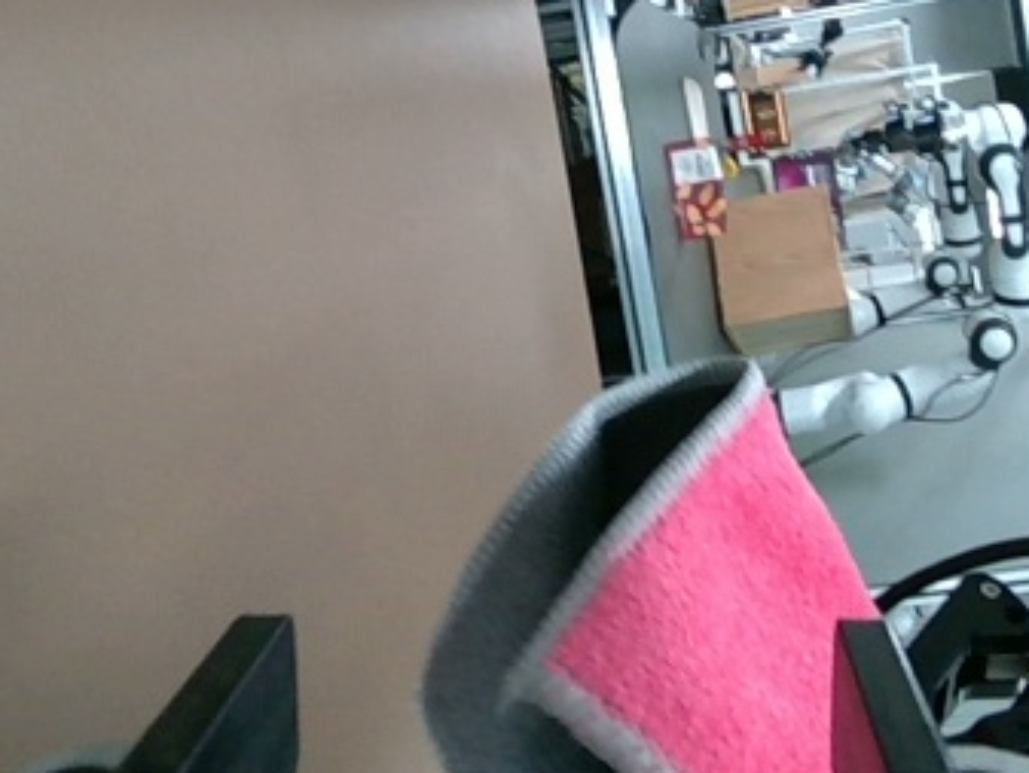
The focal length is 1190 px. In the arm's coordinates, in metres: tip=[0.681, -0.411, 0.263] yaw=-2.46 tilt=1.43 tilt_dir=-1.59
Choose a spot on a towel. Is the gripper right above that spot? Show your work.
Towel: pixel (691, 655)
Spot straight below the gripper: left of the picture
Offset right in the picture ≈ 0.016 m
Offset up in the picture ≈ 0.006 m
Picture right, in the arm's axes = (cos(yaw), sin(yaw)) = (cos(-2.46), sin(-2.46)) = (-0.777, -0.630)
Picture up, in the arm's axes = (-sin(yaw), cos(yaw)) = (0.630, -0.777)
Move = offset right * picture right + offset up * picture up = 0.016 * (-0.777, -0.630) + 0.006 * (0.630, -0.777) = (-0.009, -0.015) m
Goal = tip + move = (0.681, -0.411) + (-0.009, -0.015) = (0.672, -0.426) m
Distance to move = sqrt((-0.009)^2 + (-0.015)^2) = 0.017 m
Lined up (within 0.02 m)? 0.017 < 0.02, so yes
